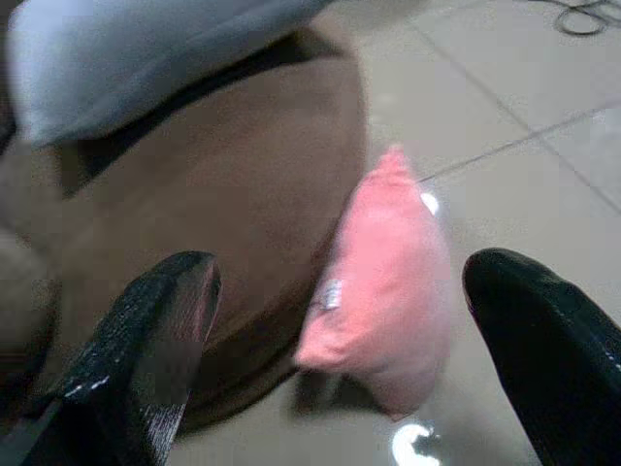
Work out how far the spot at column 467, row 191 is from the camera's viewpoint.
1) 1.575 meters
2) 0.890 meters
2
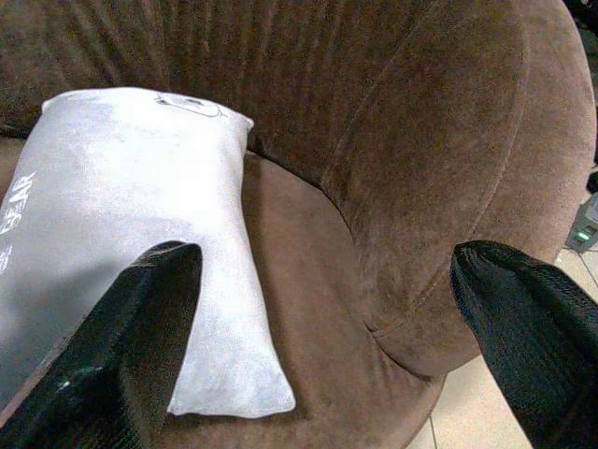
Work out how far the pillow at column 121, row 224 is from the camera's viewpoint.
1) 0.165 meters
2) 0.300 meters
2
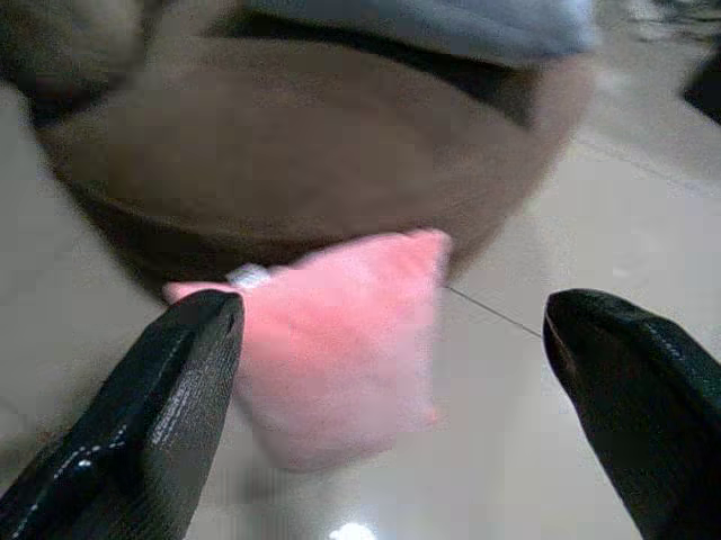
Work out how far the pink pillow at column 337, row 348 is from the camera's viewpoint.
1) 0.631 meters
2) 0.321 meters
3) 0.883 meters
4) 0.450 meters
4
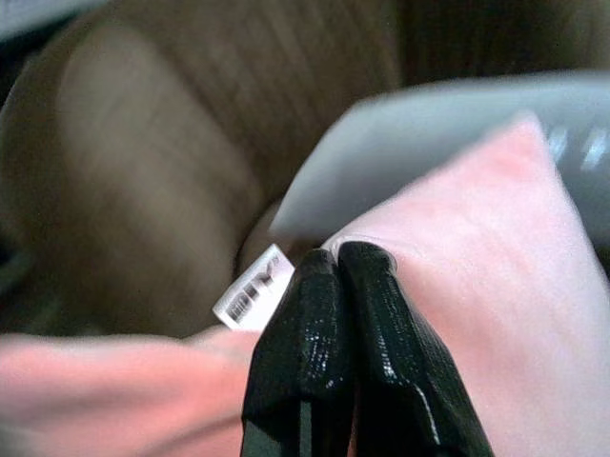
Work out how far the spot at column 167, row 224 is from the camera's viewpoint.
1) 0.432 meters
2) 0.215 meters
1
